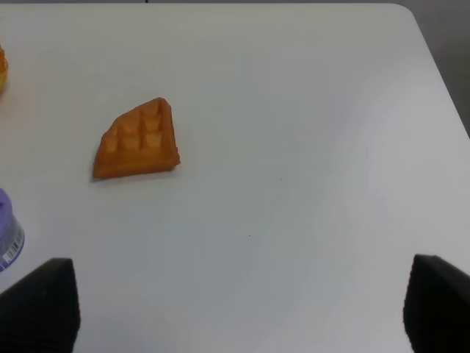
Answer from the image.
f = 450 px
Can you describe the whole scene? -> A smooth, pale table fills most of the view, with a brown waffle-patterned piece lying towards the upper left. A purple and white round object and a small orange item are cut off by the left edge. Two dark gripper tips reach in from the bottom corners, and most of the table is bare.
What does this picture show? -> A brown, waffle-like piece lies on a mostly empty pale table, with black gripper tips in the lower corners.
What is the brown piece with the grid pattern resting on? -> The brown piece is on a pale tabletop.
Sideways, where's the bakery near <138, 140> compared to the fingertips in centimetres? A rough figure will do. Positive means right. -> -9
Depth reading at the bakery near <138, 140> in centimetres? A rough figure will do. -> 46
